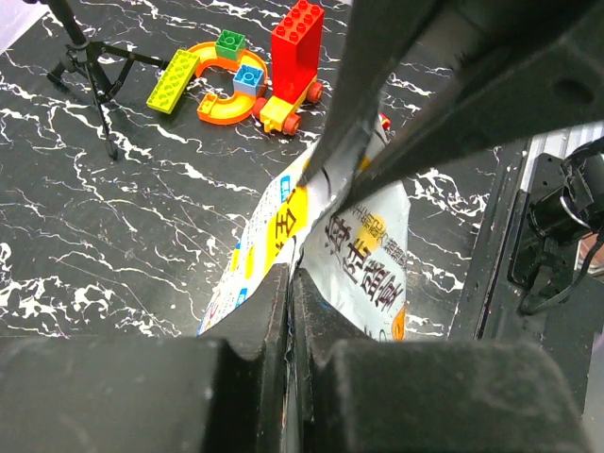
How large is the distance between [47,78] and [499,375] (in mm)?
644

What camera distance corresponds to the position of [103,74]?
1.507 feet

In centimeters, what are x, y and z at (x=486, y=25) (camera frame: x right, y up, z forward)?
(5.1, 5.4, 9.7)

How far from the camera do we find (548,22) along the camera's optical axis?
3.22 inches

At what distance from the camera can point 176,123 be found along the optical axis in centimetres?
49.5

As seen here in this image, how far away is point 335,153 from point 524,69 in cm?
7.9

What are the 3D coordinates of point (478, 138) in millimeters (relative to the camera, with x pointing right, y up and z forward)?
(52, 26, 104)

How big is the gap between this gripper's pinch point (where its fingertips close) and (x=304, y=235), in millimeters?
20

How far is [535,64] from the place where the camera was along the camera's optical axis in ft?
0.25

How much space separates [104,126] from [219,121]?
0.463 feet

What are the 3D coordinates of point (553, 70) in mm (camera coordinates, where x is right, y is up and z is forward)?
(54, 33, 76)

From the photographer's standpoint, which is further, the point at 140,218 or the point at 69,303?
the point at 140,218

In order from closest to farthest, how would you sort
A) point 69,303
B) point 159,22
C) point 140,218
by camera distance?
point 69,303 < point 140,218 < point 159,22

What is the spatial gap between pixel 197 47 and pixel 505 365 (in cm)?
58.8

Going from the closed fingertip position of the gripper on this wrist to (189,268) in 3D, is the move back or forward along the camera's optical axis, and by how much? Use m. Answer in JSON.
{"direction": "forward", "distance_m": 0.273}

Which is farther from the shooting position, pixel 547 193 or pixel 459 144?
pixel 547 193

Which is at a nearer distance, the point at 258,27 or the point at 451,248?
the point at 451,248

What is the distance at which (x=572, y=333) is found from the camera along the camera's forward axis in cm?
41.6

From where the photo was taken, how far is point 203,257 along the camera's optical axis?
42.8 centimetres

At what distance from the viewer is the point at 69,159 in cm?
46.6

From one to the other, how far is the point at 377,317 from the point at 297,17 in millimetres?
339

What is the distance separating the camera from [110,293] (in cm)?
40.6

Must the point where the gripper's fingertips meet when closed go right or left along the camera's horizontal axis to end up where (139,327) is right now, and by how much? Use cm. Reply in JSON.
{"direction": "left", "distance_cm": 16.5}

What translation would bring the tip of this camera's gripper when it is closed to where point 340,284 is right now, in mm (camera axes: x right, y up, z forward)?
(28, -14, 65)

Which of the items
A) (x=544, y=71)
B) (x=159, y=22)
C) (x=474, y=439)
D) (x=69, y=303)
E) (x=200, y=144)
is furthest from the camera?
(x=159, y=22)

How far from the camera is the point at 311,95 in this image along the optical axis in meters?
0.50

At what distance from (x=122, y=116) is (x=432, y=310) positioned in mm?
466
